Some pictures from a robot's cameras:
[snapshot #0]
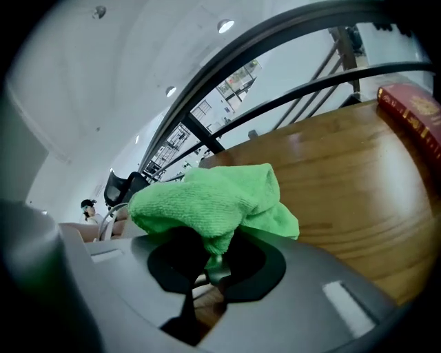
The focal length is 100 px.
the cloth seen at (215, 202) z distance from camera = 2.8 in
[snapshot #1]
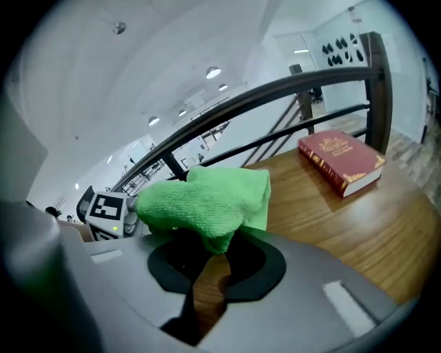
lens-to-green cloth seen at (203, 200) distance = 2.8 in
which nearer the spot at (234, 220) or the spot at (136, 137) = the spot at (234, 220)
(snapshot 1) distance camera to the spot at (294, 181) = 11.0 in
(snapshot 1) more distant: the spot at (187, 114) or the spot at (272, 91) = the spot at (187, 114)
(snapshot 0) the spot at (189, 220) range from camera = 2.5 in
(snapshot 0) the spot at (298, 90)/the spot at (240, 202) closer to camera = the spot at (240, 202)
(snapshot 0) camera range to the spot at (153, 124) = 171.2 in
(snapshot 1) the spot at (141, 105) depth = 129.5 in
